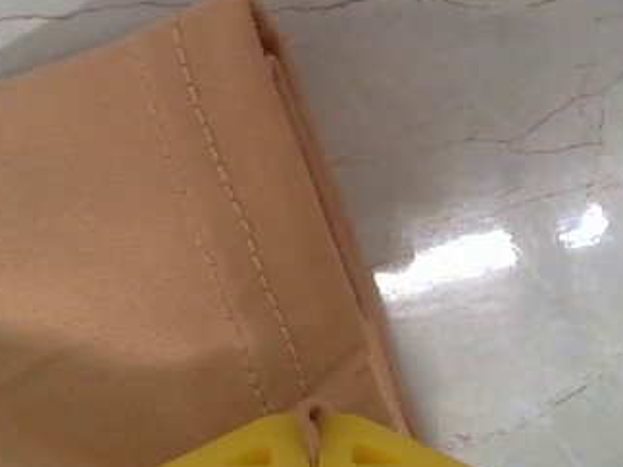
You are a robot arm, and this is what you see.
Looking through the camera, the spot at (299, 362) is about 5.0 inches away.
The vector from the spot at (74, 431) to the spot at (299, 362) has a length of 1.8 inches.
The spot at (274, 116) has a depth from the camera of 4.5 inches.
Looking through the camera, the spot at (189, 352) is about 5.0 inches away.
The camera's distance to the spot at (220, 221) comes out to 4.8 inches.
